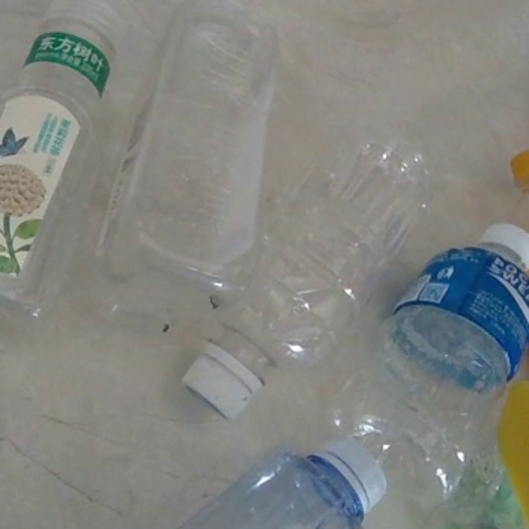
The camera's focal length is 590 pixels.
### Would the left arm have the shorter reach to the blue-labelled bottle at 463,319, if arms stood at the photo's left and right edges?
No

### Sorting detections by x descending, would the blue-labelled bottle at 463,319 come after or before an object sitting exactly at the image centre?
Before

